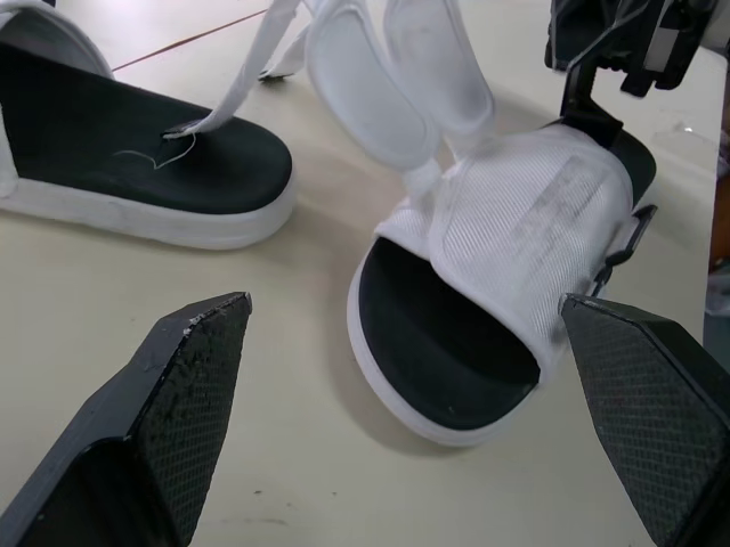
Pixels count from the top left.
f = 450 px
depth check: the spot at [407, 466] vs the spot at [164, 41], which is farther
the spot at [164, 41]
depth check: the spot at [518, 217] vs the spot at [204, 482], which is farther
the spot at [518, 217]
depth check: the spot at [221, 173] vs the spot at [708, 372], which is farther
the spot at [221, 173]
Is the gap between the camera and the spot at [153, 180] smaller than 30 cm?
yes
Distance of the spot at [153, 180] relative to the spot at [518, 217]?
15.7 cm
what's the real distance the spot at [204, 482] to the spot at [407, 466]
10.9 cm
